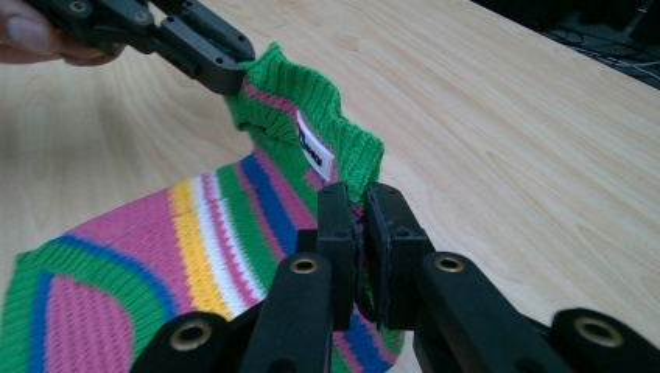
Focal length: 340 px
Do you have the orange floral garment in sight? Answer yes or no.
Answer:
no
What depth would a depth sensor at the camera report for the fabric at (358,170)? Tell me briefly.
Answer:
Close to 0.113 m.
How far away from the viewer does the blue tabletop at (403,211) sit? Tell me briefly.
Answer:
This photo doesn't show any blue tabletop.
